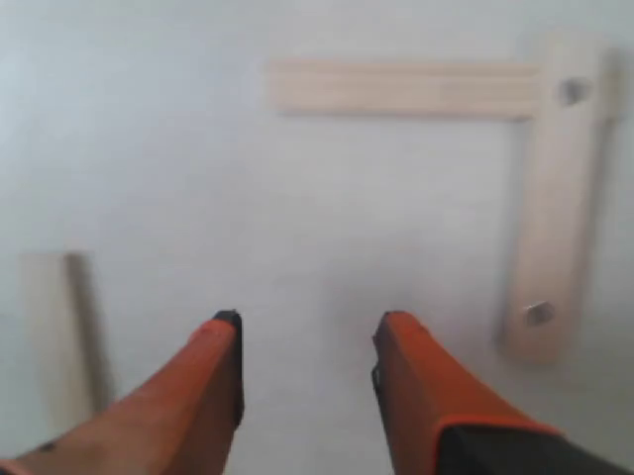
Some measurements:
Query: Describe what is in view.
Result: Several pale wooden pieces lie on a light grey surface, and the picture is blurry. One piece runs across the top and meets an upright one with two dark round spots on the right, while another piece is at the lower left. Two gripper fingers reach in from the bottom with nothing between them.
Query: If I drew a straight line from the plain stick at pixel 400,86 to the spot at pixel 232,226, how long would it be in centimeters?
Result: 7.2
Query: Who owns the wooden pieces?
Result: Can't tell from the photo.
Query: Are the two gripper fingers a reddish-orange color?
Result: Yes, both fingers are reddish-orange with dark edges.
